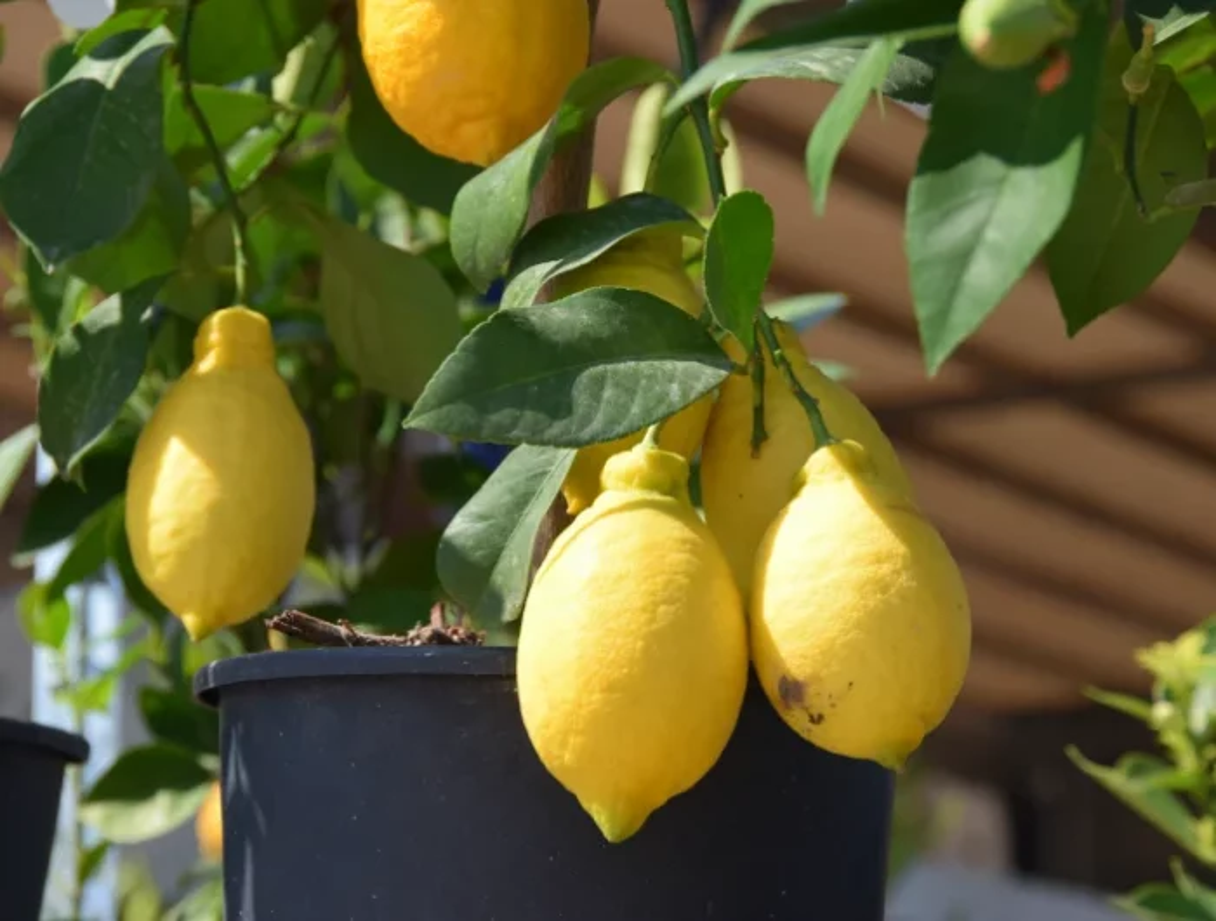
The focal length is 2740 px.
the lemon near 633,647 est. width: 59 millimeters
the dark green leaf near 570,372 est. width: 38 millimeters
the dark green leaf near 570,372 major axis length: 84 millimeters
